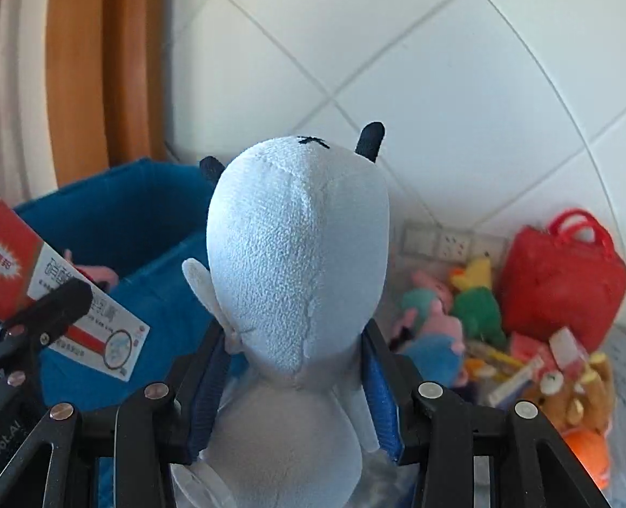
(1) Find the distance between point <249, 392> and the camera. Give it in centimetres.
Solution: It's about 9.9 centimetres away.
(2) Estimate the camera's range to point <130, 237>. Give it in centimetres.
Solution: Roughly 64.9 centimetres.
(3) What is the Euclidean distance between point <130, 237> and point <235, 153>? Give it in centimetres.
Solution: roughly 32.5 centimetres
(4) How far off is point <223, 130> from point <296, 202>? Give it in centimetres.
Solution: 76.3 centimetres or so.
(5) How much more depth does point <223, 130> have than point <296, 202>? Give it in centimetres.
Solution: Estimated 67.3 centimetres.
